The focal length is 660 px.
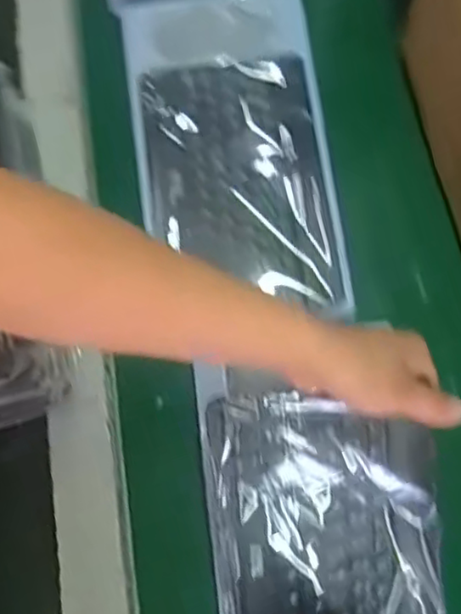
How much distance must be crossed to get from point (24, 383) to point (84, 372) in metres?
0.07

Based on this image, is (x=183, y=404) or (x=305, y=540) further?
(x=183, y=404)

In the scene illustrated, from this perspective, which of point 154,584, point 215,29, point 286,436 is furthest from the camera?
point 215,29

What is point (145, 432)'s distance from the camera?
2.026ft

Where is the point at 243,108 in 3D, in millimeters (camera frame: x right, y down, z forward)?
(12, -176, 609)

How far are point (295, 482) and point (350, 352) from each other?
9.9 cm

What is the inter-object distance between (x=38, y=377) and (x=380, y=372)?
234mm

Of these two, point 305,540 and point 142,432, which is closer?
point 305,540

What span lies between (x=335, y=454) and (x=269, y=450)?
0.04 m

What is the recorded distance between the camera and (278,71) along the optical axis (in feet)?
2.03

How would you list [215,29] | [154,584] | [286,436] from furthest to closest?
[215,29] → [154,584] → [286,436]

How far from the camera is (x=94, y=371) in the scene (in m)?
0.53

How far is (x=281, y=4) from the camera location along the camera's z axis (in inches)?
25.09

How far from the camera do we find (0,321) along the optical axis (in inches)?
12.78

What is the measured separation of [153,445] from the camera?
617 millimetres

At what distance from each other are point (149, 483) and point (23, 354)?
0.21 m

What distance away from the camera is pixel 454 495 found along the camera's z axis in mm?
857

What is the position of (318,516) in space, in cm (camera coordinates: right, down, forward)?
(6.0, 14.2, 43.1)

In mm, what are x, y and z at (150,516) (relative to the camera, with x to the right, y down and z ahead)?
(-75, 199, 609)

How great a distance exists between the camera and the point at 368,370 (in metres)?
0.40

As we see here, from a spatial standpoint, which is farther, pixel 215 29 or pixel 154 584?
pixel 215 29

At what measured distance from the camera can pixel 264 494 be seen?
426 millimetres

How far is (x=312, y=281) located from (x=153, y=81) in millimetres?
242
